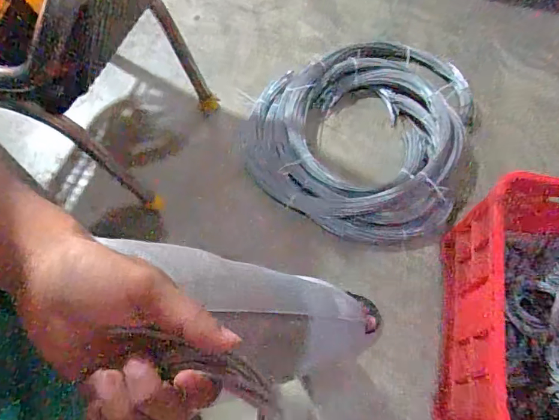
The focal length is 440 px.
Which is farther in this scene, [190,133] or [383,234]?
[190,133]

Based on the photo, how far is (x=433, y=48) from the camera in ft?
5.604

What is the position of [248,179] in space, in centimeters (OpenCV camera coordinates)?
(-9.1, -8.7, 127.3)

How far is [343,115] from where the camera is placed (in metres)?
1.353

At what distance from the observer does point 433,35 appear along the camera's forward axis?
1.684 meters

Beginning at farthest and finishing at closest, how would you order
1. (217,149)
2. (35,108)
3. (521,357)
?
1. (217,149)
2. (521,357)
3. (35,108)

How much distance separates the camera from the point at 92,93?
1.331 meters

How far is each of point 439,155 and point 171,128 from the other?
797 millimetres

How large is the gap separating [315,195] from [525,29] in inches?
39.86

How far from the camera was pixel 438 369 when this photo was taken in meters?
1.008

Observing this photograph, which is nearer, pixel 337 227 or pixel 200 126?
pixel 337 227

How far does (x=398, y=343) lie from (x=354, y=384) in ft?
0.492

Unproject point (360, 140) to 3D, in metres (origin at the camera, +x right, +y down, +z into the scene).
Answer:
(0.248, -0.211, 1.350)

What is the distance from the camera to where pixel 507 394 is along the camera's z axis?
92.4cm

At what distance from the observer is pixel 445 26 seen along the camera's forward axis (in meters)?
1.661

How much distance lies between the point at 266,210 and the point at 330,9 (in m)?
0.937

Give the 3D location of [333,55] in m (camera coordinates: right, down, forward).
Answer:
(0.168, -0.477, 1.368)

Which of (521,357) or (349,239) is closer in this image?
(521,357)

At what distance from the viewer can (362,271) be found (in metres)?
1.147

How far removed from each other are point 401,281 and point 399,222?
14.9 centimetres

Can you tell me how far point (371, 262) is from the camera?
114.4 centimetres

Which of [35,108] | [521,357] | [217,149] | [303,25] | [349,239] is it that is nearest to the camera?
[35,108]

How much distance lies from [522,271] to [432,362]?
30.3 cm
